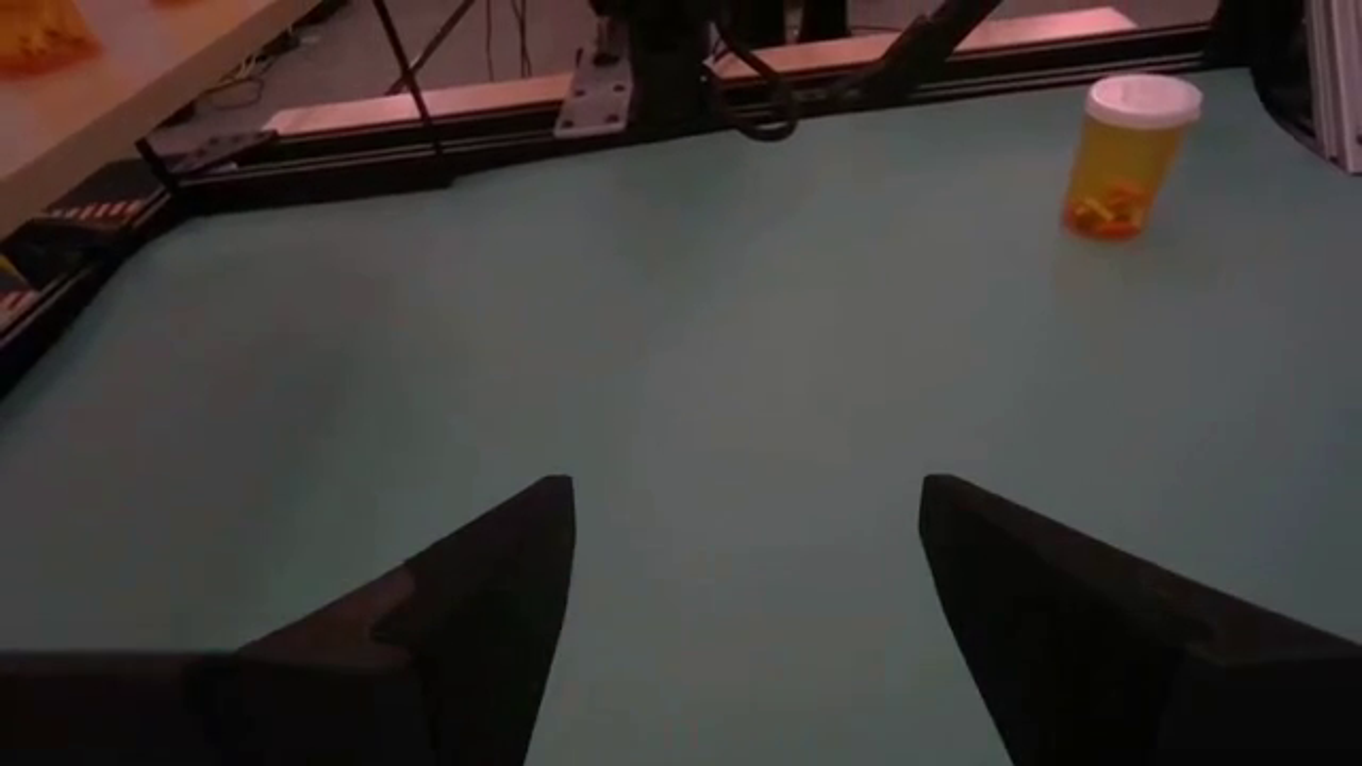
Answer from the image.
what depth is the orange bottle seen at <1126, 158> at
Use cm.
31

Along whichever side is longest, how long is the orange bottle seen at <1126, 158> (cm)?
7

